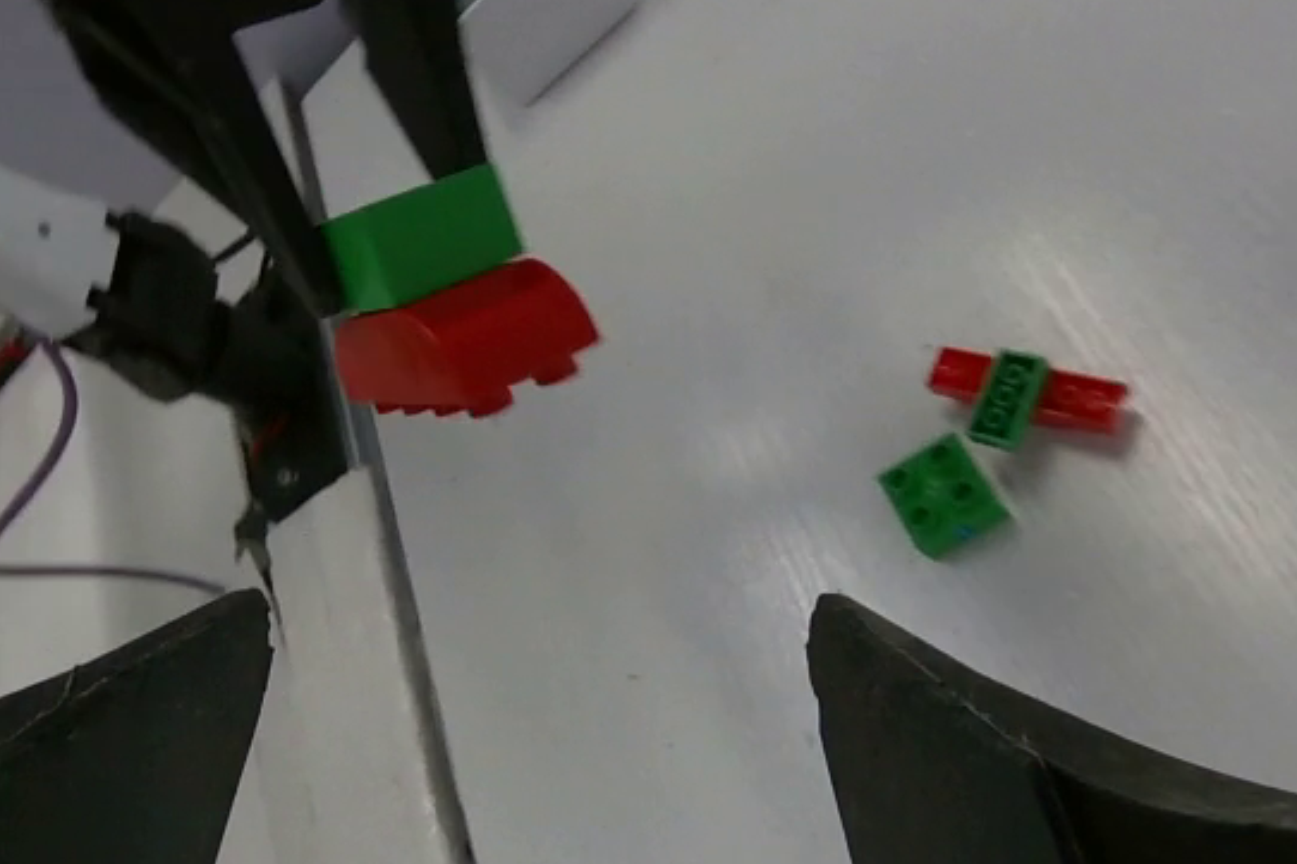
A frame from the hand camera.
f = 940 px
(1) would the red lego seen at (446, 355) be more than 0.06 metres across
(Y/N)
Solution: N
(2) Depth estimate for the green lego seen at (431, 238), please.
Solution: Roughly 0.178 metres
(3) I'm about to grab the green lego seen at (431, 238). How wide is it?
Solution: Roughly 0.019 metres
(4) Along its longest axis, how long is the green lego seen at (431, 238)?
Solution: Roughly 0.036 metres
(5) I want to know how far the green lego seen at (431, 238) is from the red lego seen at (446, 355).
Solution: Roughly 0.024 metres
